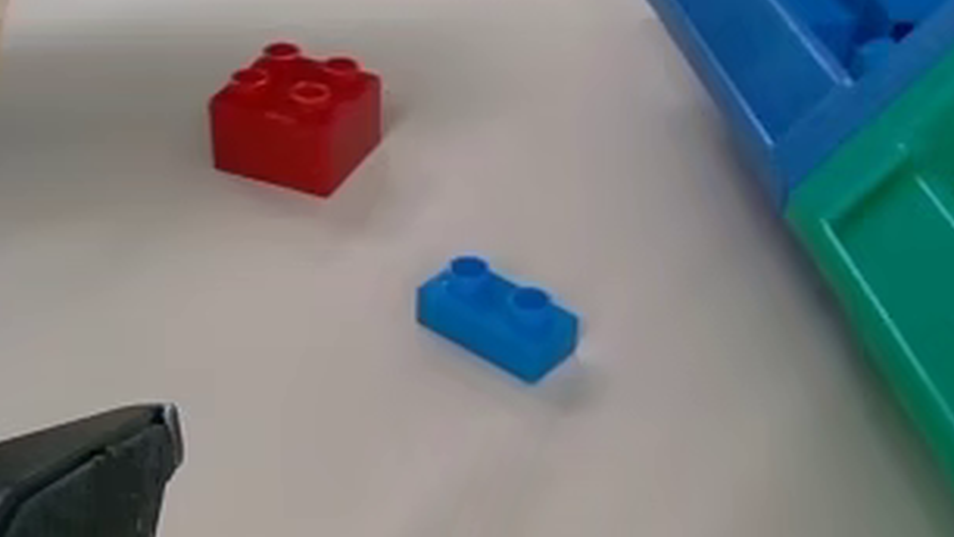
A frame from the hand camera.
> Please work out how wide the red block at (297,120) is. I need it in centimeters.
4.2 centimeters
